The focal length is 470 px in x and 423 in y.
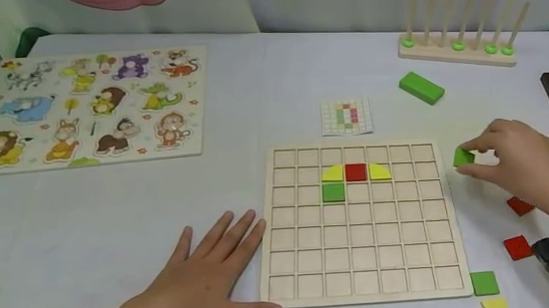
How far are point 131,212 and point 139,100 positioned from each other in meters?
0.190

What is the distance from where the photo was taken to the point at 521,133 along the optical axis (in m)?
0.419

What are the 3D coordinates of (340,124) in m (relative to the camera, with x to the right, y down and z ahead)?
(0.091, -0.045, 0.631)

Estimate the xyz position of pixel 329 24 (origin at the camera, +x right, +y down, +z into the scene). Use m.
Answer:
(0.092, -0.238, 0.754)

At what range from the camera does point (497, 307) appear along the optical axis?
1.522 feet

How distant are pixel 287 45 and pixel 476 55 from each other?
30.0 cm

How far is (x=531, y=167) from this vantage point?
0.401 metres

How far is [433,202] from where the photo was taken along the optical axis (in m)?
0.542

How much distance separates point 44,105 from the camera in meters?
0.706

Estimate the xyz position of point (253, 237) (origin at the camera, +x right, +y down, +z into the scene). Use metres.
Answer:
(-0.021, 0.101, 0.537)

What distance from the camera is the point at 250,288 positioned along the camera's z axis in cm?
51.0

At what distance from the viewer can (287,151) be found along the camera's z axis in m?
0.611

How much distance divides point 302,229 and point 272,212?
42mm

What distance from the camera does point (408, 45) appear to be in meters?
0.690

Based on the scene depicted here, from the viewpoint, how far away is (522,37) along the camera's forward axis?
705mm

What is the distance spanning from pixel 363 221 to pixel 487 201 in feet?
0.511

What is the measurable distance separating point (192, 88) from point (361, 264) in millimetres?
371

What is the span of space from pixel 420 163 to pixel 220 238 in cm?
25.9
